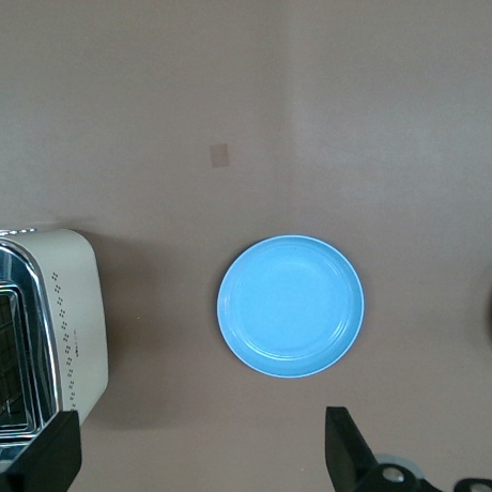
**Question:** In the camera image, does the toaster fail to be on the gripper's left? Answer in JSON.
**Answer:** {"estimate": "no"}

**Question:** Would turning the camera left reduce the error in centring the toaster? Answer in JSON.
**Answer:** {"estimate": "yes"}

